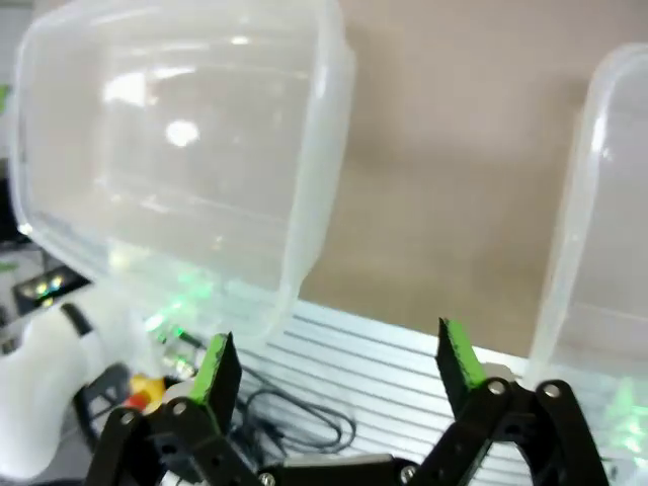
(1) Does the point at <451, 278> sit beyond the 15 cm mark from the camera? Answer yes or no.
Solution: Yes
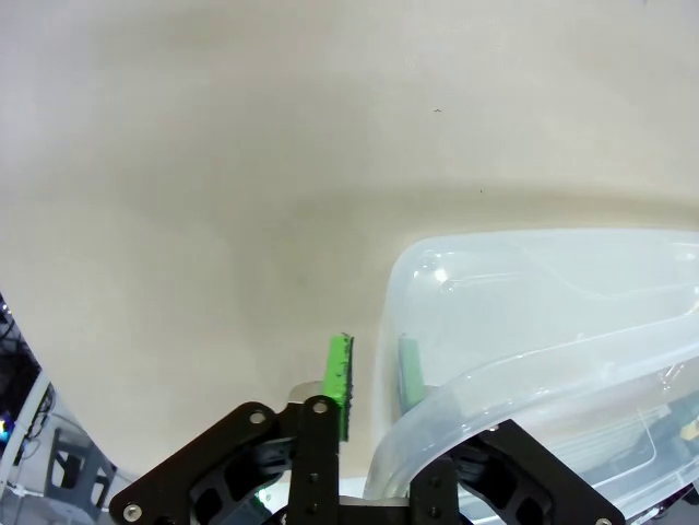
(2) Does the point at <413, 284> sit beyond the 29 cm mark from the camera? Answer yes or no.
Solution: No
